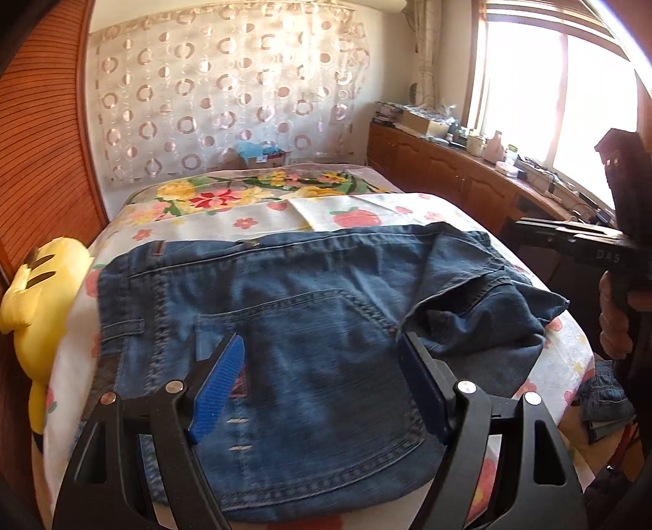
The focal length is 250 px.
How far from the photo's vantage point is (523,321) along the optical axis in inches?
5.97

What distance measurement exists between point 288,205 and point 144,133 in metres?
1.868

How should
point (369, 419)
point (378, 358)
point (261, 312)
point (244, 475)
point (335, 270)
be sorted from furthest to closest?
point (335, 270), point (261, 312), point (378, 358), point (369, 419), point (244, 475)

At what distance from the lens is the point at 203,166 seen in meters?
1.717

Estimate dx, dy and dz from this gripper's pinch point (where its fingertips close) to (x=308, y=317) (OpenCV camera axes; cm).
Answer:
(-0.9, 0.1, 6.6)

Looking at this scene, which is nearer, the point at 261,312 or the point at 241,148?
the point at 261,312

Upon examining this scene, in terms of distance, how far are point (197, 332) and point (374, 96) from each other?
2.360 meters

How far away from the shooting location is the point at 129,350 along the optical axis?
15.8cm

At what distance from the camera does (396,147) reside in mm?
1782

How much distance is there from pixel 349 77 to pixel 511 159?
1.419 meters

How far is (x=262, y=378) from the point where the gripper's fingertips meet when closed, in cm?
6.1

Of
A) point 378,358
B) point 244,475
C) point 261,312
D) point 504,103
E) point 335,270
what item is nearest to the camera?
point 244,475

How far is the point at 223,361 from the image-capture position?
89 mm

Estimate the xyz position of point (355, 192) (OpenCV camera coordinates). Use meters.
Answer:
(0.168, -0.391, 1.181)

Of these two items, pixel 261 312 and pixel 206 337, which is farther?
pixel 261 312

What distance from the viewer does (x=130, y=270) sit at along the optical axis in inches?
7.36

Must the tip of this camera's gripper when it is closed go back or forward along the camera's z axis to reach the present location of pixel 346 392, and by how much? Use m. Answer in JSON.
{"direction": "forward", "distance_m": 0.024}

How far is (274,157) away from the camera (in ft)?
5.740

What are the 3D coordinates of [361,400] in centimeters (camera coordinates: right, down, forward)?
(2.7, 8.5, 14.9)

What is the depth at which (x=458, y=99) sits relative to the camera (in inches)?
55.35

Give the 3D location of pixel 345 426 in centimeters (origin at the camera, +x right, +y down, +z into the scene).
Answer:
(1.6, 9.6, 13.5)

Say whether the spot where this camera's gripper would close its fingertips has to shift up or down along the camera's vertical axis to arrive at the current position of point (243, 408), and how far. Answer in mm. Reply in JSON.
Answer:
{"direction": "down", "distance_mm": 54}

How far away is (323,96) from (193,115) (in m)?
1.039

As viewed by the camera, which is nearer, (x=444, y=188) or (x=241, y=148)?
(x=444, y=188)

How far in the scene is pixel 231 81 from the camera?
54.78 inches

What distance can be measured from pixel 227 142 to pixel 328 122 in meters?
0.848

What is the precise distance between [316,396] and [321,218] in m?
0.272
